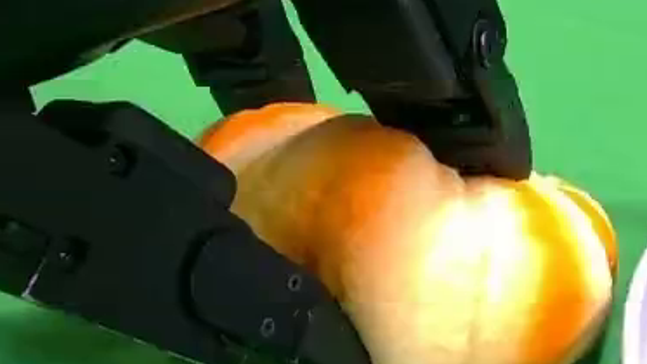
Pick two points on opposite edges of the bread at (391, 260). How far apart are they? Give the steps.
Actual size ≈ 3.8 cm
Edges: (364, 345), (428, 149)
Apparent size = √((428 - 364)² + (345 - 149)²) = 206 px
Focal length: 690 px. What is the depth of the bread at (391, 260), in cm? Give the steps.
Depth = focal length × actual size / apparent size = 690 × 3.8 / 206 = 12.7 cm
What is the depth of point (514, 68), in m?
0.300
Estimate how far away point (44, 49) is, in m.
0.062
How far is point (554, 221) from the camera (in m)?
0.139
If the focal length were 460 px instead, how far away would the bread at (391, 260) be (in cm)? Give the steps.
Depth = focal length × actual size / apparent size = 460 × 3.8 / 206 = 8.5 cm
